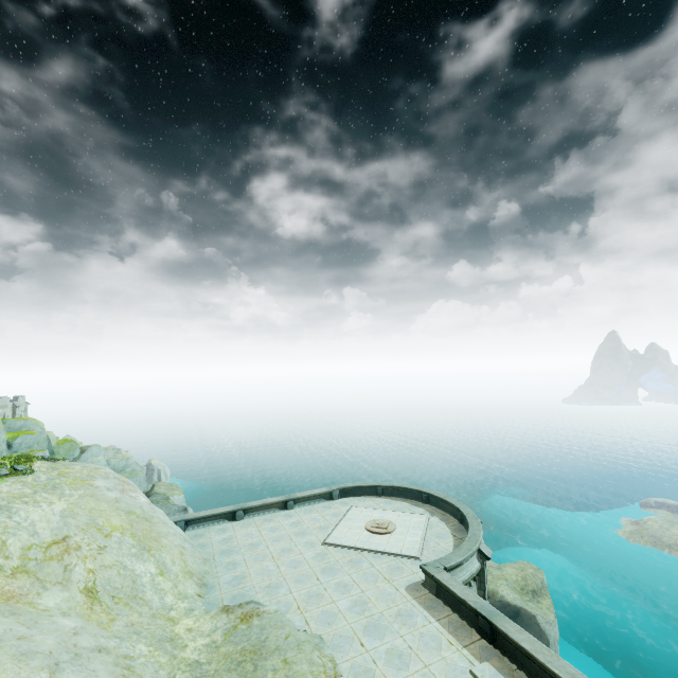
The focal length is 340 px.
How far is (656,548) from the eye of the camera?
3728 cm

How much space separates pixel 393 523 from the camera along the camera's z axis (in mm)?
21969

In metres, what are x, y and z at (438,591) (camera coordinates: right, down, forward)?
(4.48, 11.44, 15.34)

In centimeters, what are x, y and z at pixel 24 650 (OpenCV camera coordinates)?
(-858, 852, 926)

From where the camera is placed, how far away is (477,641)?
12742 millimetres

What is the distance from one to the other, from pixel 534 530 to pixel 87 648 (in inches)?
2104

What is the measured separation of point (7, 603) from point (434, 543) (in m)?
18.8

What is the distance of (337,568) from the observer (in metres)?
17.7

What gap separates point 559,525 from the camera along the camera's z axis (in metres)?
45.1

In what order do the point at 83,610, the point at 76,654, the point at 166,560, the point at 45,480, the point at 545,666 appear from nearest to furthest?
the point at 76,654, the point at 545,666, the point at 83,610, the point at 166,560, the point at 45,480

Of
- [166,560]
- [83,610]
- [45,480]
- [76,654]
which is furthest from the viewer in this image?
[45,480]

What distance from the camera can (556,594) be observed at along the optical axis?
32781 millimetres

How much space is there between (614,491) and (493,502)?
36.2 metres

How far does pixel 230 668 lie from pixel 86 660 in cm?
434

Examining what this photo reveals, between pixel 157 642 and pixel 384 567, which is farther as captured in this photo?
pixel 384 567

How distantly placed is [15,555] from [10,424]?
1251cm

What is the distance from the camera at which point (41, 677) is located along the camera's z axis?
29.2 ft

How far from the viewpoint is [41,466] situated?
60.8ft

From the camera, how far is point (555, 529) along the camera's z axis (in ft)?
148

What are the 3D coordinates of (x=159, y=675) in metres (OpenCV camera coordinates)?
(-5.65, 10.58, 10.66)

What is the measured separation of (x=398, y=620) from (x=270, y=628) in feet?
17.0

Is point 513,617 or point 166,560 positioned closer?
point 166,560
